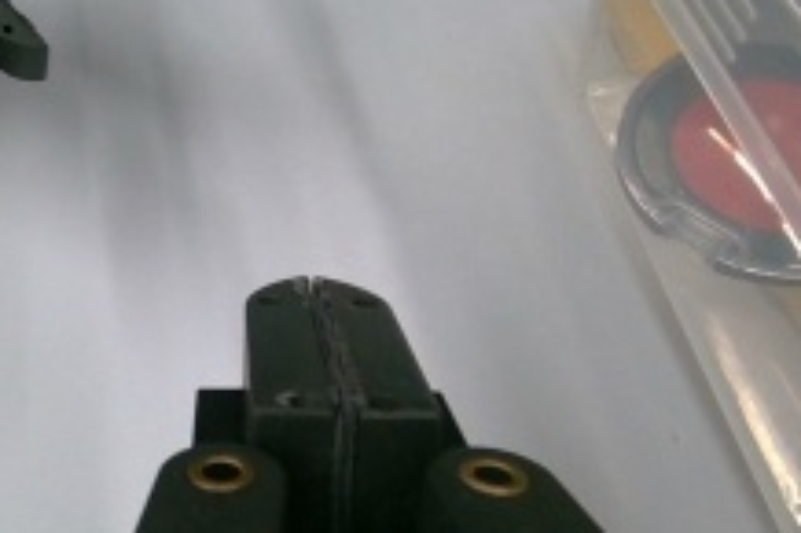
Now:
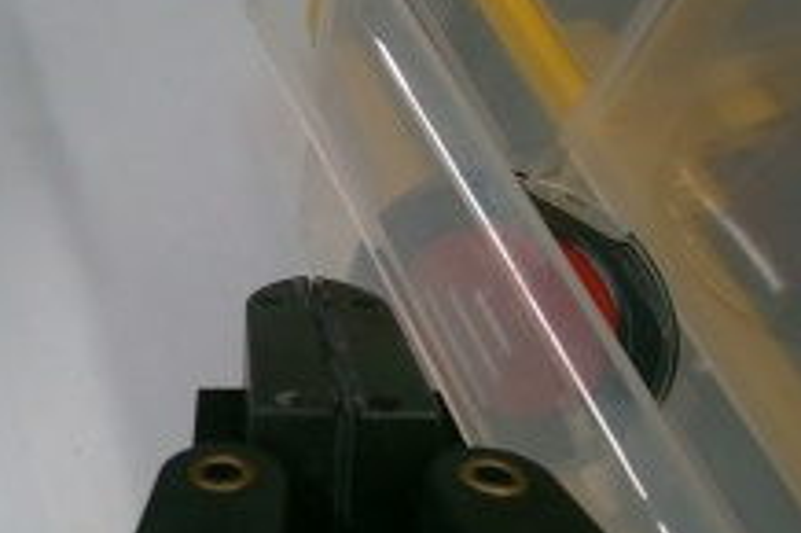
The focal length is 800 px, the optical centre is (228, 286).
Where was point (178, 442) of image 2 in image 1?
[460, 345]
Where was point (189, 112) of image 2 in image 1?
[469, 66]
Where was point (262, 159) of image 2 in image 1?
[541, 107]
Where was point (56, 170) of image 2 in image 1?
[346, 114]
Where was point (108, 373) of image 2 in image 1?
[394, 282]
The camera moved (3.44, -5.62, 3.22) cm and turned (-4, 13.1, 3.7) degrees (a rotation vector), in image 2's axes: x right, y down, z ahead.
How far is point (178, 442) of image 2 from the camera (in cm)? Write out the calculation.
Match in image 1: (460, 345)
Lens distortion: small
Without the rotation = (460, 345) rotated by (4, -13.1, -3.7) degrees = (272, 279)
Disparity in y = 279 − 442 = -163 px
Pixels from centre = 279 − 286 = -7 px
Depth = (focal length × move down − pixels from centre × move ahead) ÷ disparity = (800 × (-5.62) − (-7) × 3.22) ÷ (-163) = (-4496 − (-22.54)) ÷ (-163) = -4473.46 ÷ (-163) = 27.4 cm
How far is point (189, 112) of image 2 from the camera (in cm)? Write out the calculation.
Match in image 1: (469, 66)
Lens distortion: small
Without the rotation = (469, 66) rotated by (4, -13.1, -3.7) degrees = (266, 5)
Disparity in y = 5 − 112 = -107 px
Pixels from centre = 5 − 286 = -281 px
Depth = (focal length × move down − pixels from centre × move ahead) ÷ disparity = (800 × (-5.62) − (-281) × 3.22) ÷ (-107) = (-4496 − (-904.82)) ÷ (-107) = -3591.18 ÷ (-107) = 33.6 cm
